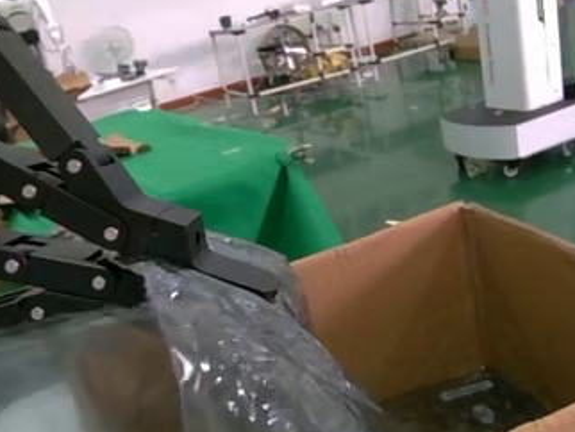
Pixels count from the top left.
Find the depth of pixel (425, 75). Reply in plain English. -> The estimated depth of pixel (425, 75) from the camera is 567.3 centimetres.
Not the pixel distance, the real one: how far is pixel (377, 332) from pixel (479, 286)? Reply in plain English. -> Pixel (479, 286) lies at a distance from pixel (377, 332) of about 8.6 centimetres.
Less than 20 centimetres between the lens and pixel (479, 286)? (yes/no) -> no
